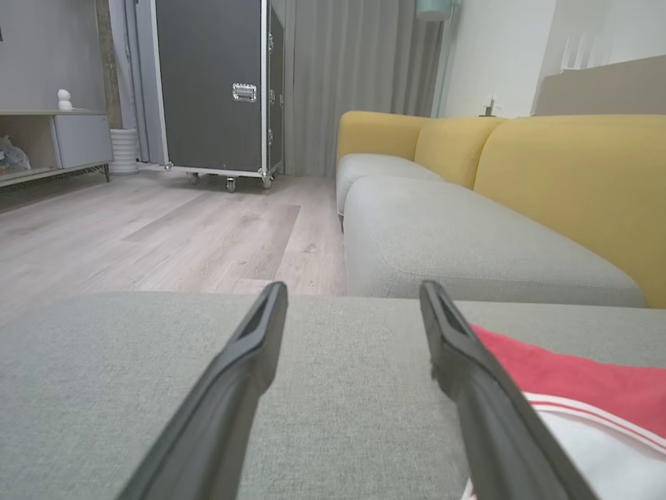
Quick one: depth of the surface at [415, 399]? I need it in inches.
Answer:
Roughly 9.8 in.
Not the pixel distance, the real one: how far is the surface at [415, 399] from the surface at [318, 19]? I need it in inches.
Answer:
Roughly 145.1 in.
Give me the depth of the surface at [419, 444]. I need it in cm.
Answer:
Roughly 21.2 cm.
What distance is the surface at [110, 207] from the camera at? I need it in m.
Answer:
Roughly 1.999 m.
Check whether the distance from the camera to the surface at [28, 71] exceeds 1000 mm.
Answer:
Yes.
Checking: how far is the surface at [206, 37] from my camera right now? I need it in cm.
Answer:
Roughly 221.9 cm.
